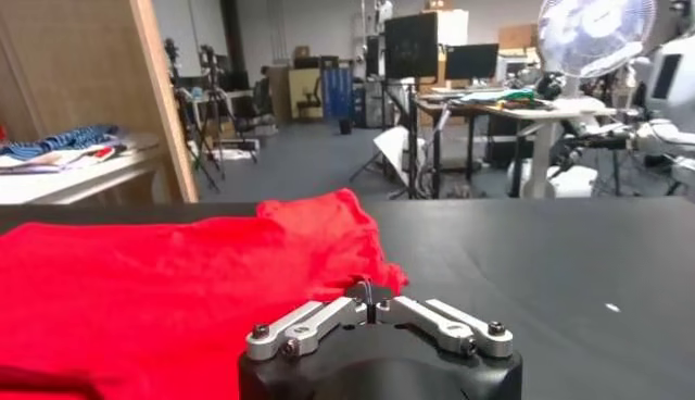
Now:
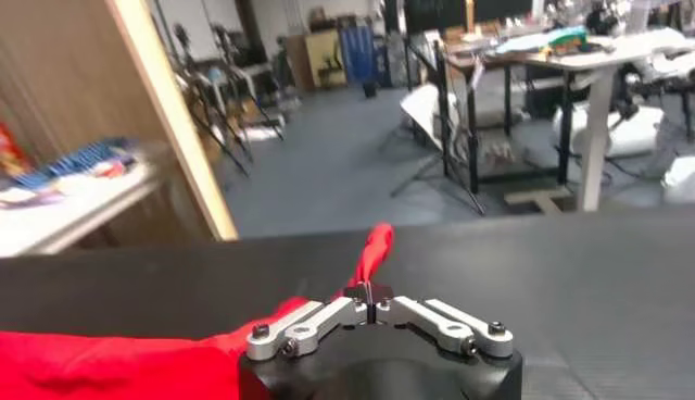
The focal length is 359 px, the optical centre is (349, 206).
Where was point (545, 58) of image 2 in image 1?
[500, 107]
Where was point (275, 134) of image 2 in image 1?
[249, 155]
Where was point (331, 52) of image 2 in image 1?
[312, 88]
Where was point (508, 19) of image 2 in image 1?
[475, 80]
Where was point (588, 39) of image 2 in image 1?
[534, 98]
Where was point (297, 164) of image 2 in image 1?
[268, 185]
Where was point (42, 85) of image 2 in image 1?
[37, 70]
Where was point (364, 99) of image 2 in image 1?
[338, 134]
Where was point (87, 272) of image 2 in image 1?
[94, 217]
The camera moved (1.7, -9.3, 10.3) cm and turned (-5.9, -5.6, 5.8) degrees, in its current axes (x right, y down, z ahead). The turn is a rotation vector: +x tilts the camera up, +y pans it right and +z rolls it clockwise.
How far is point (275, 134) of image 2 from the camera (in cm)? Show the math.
Match in image 1: (249, 155)
Lens distortion: small
Corrected for the turn = (249, 155) rotated by (5.9, 5.6, -5.8) degrees = (278, 127)
Shift in y = 127 - 134 = -7 px, too small to triangulate
Depth ≈ 448.7 cm
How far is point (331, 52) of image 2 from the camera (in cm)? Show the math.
Match in image 1: (312, 88)
Lens distortion: small
Corrected for the turn = (312, 88) rotated by (5.9, 5.6, -5.8) degrees = (332, 49)
Shift in y = 49 - 52 = -3 px, too small to triangulate
Depth ≈ 659.1 cm
